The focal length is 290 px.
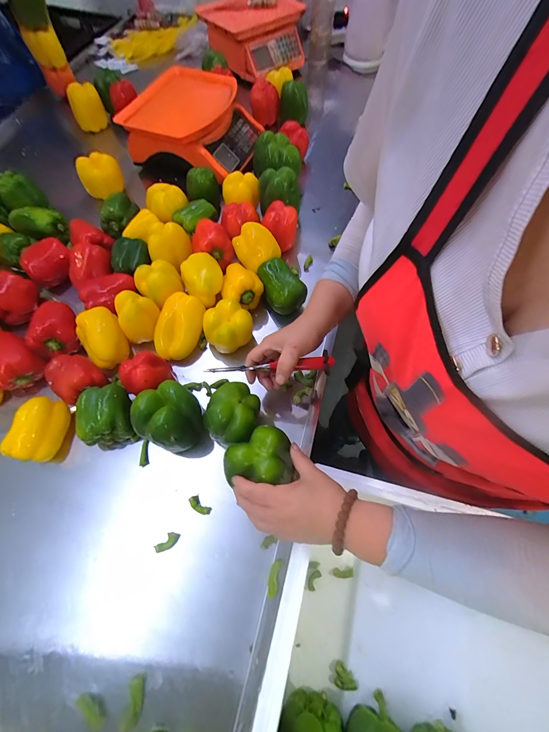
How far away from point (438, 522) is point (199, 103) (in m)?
1.126

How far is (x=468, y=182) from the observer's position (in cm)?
18.0

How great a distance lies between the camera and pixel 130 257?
1.923 ft

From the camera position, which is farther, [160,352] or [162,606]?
[160,352]

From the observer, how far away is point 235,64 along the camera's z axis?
2.786 feet

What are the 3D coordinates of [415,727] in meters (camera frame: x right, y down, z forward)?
(0.216, 0.557, 0.448)

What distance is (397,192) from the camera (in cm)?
22.9

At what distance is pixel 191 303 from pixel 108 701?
54.5 cm

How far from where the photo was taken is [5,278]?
1.722ft

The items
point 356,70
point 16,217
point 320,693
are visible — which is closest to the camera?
point 320,693

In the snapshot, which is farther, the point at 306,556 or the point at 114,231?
the point at 114,231

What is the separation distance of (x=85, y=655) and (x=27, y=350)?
446 mm

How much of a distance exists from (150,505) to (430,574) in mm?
420

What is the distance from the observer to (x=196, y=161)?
2.234 feet

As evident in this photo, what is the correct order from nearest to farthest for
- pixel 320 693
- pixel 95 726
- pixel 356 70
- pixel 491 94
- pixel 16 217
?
pixel 491 94
pixel 95 726
pixel 320 693
pixel 16 217
pixel 356 70

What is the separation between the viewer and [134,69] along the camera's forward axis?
941mm

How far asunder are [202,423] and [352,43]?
1285 millimetres

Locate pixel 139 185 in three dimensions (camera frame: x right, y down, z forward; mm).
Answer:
(-369, -493, 794)

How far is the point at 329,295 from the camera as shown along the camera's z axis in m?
0.415

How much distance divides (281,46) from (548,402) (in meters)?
1.281

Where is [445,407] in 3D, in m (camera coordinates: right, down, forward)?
(0.127, 0.031, 0.217)

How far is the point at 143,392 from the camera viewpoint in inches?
16.66

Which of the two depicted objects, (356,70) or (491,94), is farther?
(356,70)
